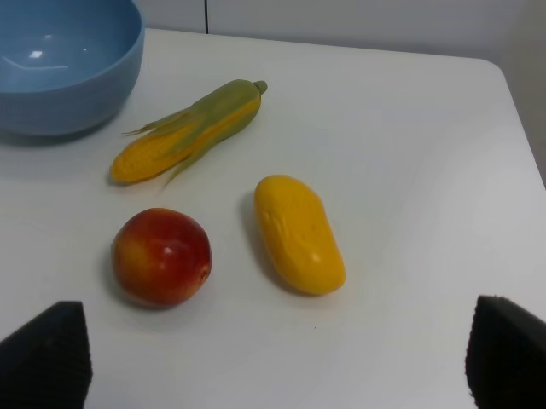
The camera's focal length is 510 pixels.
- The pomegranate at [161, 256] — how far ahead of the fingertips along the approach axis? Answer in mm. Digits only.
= 241
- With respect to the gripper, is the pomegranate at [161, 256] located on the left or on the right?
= left
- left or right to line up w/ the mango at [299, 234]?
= right
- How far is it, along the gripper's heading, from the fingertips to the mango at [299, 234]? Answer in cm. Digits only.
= 28
